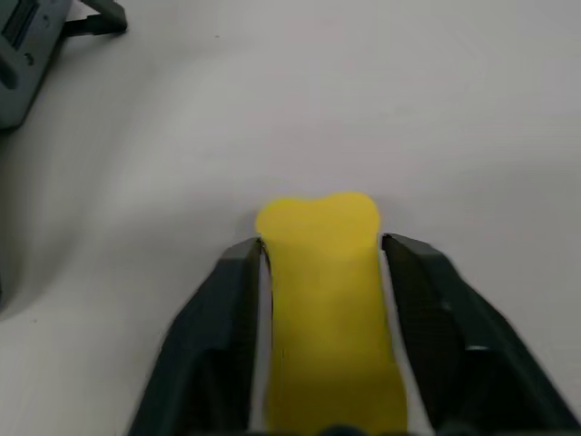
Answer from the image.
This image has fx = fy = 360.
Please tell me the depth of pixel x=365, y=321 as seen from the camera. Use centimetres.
That's 9.2 centimetres.
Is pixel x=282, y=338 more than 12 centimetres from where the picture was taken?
nope
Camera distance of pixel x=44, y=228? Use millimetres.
Approximately 131 millimetres.
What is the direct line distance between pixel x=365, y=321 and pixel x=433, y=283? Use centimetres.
About 2.5 centimetres.
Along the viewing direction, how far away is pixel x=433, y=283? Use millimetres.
Maybe 73 millimetres.
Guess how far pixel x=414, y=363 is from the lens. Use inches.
Somewhere near 3.1 inches.
